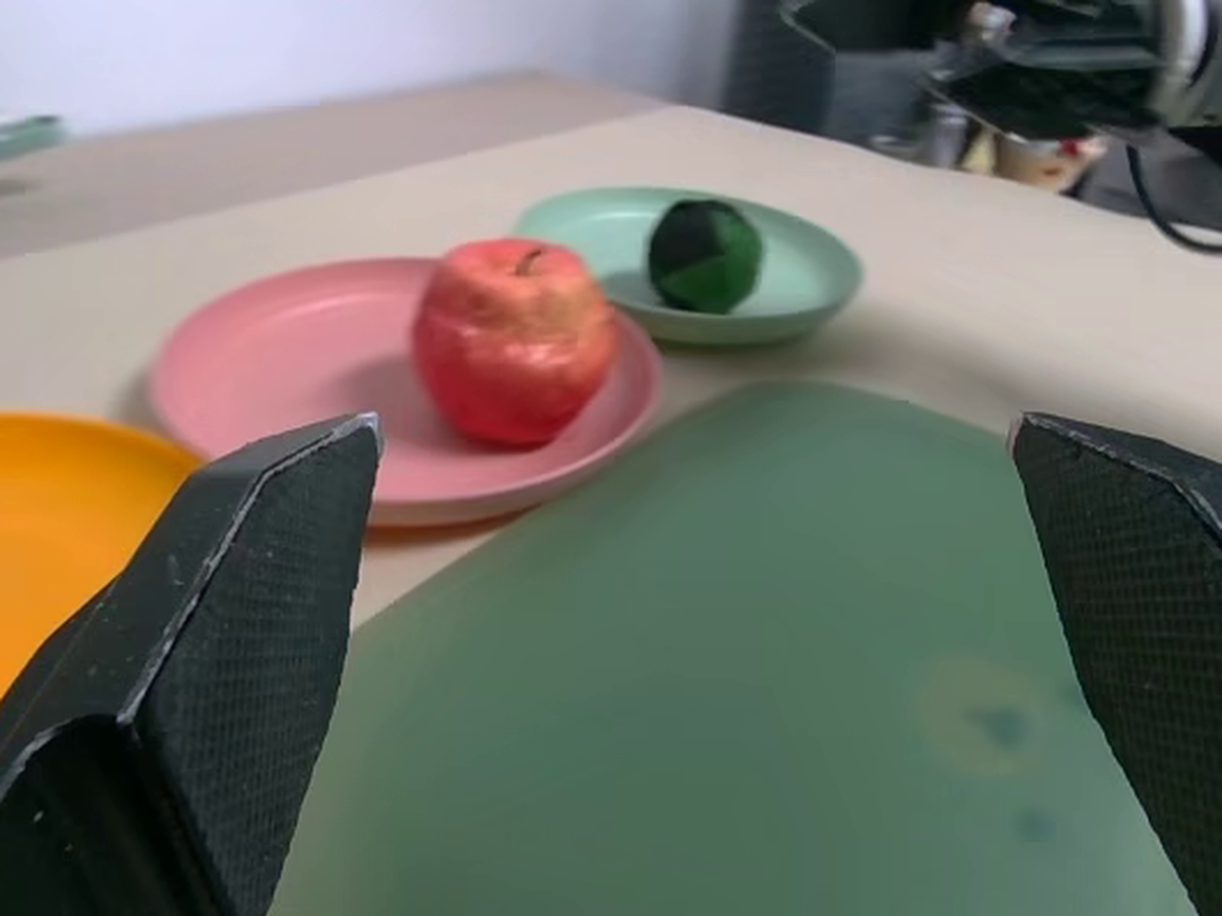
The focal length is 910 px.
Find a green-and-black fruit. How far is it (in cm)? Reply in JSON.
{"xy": [703, 258], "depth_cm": 43.6}
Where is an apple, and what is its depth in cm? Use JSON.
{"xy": [514, 339], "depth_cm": 31.8}
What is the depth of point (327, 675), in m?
0.083
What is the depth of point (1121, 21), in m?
0.284
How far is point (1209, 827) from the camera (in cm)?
6.9
